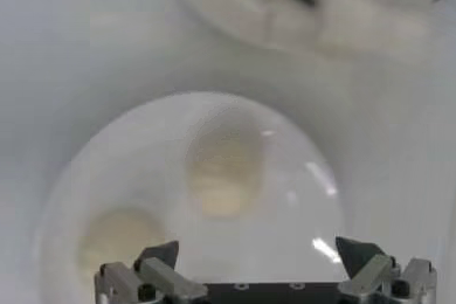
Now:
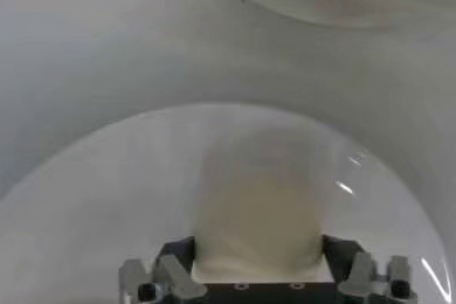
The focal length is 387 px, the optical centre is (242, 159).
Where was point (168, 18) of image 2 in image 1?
[175, 39]
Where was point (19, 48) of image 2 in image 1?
[86, 55]
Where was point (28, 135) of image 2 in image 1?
[91, 108]
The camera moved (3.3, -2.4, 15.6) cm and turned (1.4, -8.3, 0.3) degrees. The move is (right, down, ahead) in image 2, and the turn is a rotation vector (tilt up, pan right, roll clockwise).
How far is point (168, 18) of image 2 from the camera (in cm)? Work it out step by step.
In image 1: (175, 39)
Lens distortion: small
With the camera's turn undone = (175, 39) rotated by (-1.4, 8.3, -0.3) degrees = (231, 51)
Parallax in x = 231 - 168 = 63 px
Pixels from centre = 231 - 242 = -11 px
Depth = (focal length * move right - pixels from centre * move ahead) / parallax = (387 * 3.3 - (-11) * 15.6) / 63 = (1277.1 - (-171.6)) / 63 = 1448.7 / 63 = 23.0 cm
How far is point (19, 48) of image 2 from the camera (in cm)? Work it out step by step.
In image 1: (86, 55)
Lens distortion: small
With the camera's turn undone = (86, 55) rotated by (-1.4, 8.3, -0.3) degrees = (148, 70)
Parallax in x = 148 - 19 = 129 px
Pixels from centre = 148 - 242 = -94 px
Depth = (focal length * move right - pixels from centre * move ahead) / parallax = (387 * 3.3 - (-94) * 15.6) / 129 = (1277.1 - (-1466.4)) / 129 = 2743.5 / 129 = 21.3 cm
